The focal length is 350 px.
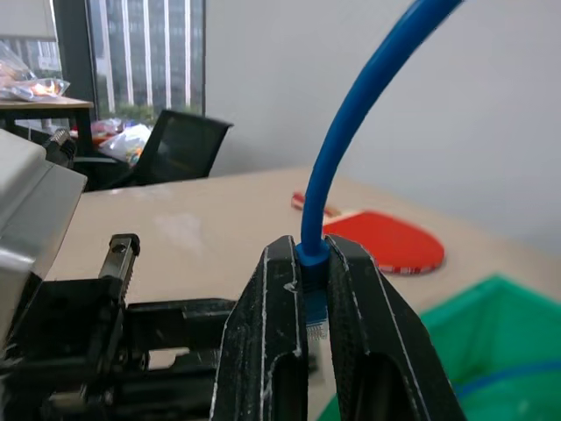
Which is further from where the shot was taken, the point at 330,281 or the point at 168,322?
the point at 168,322

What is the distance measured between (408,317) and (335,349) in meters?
0.02

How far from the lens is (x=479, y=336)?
0.23 metres

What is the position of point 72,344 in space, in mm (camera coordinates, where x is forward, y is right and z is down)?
(111, -66, 44)

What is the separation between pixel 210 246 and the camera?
16.54 inches

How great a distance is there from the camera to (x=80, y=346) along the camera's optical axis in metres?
0.11

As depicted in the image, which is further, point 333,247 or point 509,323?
point 509,323

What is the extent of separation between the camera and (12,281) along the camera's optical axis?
0.09 meters

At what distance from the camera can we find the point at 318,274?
88mm

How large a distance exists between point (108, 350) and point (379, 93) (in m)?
0.11

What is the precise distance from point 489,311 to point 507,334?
0.03 meters

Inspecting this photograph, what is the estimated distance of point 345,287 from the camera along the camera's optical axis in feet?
0.24

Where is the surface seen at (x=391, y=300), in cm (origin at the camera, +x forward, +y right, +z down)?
(6.9, 2.3, 1.8)

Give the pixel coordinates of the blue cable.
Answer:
(368, 97)

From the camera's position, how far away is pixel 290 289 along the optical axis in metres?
0.07

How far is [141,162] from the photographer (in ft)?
3.49

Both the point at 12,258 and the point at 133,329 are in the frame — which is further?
the point at 133,329
